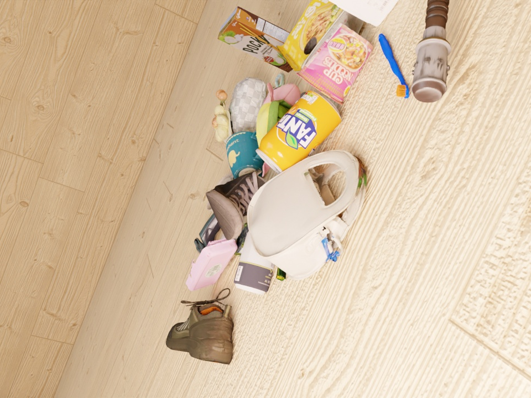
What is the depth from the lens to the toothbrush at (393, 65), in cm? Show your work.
Opposite edges: (383, 34), (405, 98)
Real size across the view ≈ 10.3 cm
Size in pixels = √((405 - 383)² + (98 - 34)²) = 68 px
Focal length ≈ 510 px
Distance from the camera = focal length × real size / size in pixels = 510 × 10.3 / 68 = 77.2 cm
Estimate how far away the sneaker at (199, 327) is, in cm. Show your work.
Opposite edges: (224, 288), (224, 364)
Real size across the view ≈ 15.4 cm
Size in pixels = 364 - 288 = 76 px
Distance from the camera = focal length × real size / size in pixels = 510 × 15.4 / 76 = 103.3 cm
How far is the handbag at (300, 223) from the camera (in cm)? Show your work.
Opposite edges: (307, 157), (306, 277)
Real size across the view ≈ 18.6 cm
Size in pixels = √((307 - 306)² + (277 - 157)²) = 120 px
Distance from the camera = focal length × real size / size in pixels = 510 × 18.6 / 120 = 79.0 cm
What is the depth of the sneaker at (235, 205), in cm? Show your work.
Opposite edges: (209, 206), (264, 182)
Real size across the view ≈ 11.3 cm
Size in pixels = √((264 - 209)² + (206 - 182)²) = 60 px
Distance from the camera = focal length × real size / size in pixels = 510 × 11.3 / 60 = 96.0 cm
